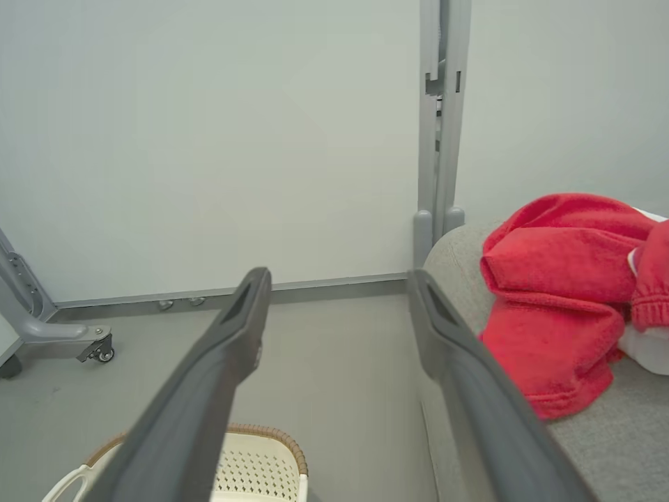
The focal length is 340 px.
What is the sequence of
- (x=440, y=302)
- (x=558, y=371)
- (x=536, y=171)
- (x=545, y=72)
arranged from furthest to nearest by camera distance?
(x=536, y=171)
(x=545, y=72)
(x=558, y=371)
(x=440, y=302)

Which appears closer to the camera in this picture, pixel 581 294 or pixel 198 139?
pixel 581 294

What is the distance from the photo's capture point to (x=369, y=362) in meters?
0.690

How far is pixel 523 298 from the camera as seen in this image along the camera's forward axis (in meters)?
0.256

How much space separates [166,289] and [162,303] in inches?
3.90

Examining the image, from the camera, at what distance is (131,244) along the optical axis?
0.770m

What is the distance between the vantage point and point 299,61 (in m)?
0.588

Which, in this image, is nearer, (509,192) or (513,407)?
(513,407)

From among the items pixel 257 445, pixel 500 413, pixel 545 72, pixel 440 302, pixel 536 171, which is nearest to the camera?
pixel 500 413

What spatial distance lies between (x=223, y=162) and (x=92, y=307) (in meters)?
0.619

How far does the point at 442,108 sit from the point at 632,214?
0.446m

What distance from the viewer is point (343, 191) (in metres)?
0.710

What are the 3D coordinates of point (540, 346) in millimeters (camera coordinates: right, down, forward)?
(142, 66, 237)

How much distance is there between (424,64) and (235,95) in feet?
1.113

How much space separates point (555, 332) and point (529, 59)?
0.554m

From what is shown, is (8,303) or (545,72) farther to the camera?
(8,303)

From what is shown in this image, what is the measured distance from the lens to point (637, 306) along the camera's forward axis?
0.196m

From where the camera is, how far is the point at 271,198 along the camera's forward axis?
71.7 centimetres

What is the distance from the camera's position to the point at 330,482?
0.508 metres

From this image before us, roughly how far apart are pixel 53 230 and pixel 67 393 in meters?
0.364

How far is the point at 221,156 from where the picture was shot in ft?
2.202

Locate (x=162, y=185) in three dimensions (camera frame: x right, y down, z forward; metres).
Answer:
(-0.359, -0.136, 0.700)

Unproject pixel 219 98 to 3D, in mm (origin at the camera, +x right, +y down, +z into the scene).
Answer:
(-212, -279, 616)
